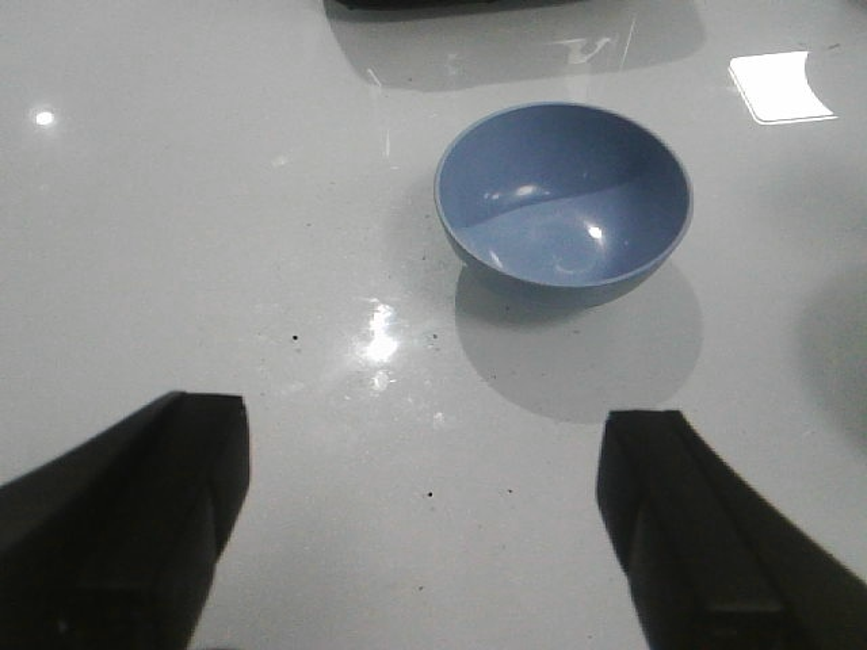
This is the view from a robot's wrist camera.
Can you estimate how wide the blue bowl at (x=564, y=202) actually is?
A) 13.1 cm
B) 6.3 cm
A
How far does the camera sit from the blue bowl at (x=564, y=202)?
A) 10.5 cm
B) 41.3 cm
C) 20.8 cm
B
